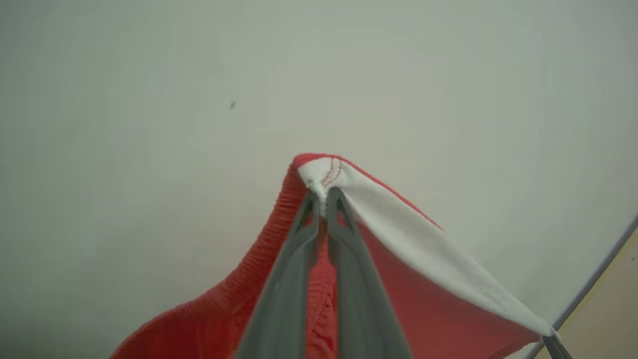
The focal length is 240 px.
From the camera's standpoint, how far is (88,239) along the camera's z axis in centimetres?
23.5

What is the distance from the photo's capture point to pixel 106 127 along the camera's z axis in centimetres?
21.7

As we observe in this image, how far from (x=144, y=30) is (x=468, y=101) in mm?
437

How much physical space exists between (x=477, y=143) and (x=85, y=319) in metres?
0.618

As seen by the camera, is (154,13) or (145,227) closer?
(154,13)

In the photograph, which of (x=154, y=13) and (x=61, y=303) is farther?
(x=61, y=303)

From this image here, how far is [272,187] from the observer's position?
300 millimetres

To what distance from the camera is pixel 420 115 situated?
13.97 inches

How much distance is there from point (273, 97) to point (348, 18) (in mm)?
131

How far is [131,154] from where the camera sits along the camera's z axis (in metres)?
0.231

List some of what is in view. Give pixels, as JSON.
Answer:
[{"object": "garment", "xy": [398, 298]}]

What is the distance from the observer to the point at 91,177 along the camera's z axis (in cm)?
22.2

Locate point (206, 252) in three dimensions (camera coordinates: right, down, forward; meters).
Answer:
(-0.135, 0.076, 0.289)

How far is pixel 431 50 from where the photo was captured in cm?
32.7

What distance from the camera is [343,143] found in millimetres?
323

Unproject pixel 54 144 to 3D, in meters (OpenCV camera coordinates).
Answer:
(-0.237, -0.041, 0.203)

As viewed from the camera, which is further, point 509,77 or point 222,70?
point 509,77

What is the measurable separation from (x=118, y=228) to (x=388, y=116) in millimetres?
352
